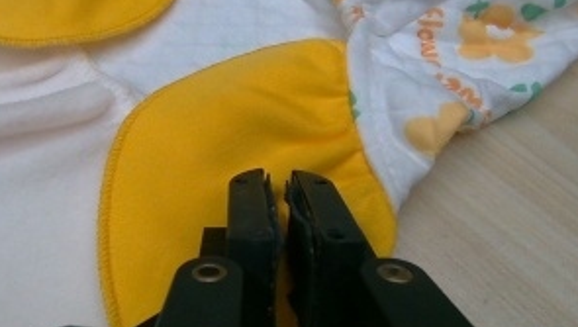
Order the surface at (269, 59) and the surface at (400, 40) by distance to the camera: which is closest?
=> surface at (269, 59)
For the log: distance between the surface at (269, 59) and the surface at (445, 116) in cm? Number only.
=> 5.5
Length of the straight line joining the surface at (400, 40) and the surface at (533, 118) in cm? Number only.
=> 5.0
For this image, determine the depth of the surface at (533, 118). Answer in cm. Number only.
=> 14.8
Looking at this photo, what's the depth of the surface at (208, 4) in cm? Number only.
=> 16.2
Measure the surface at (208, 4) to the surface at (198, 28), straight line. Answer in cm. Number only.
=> 1.3
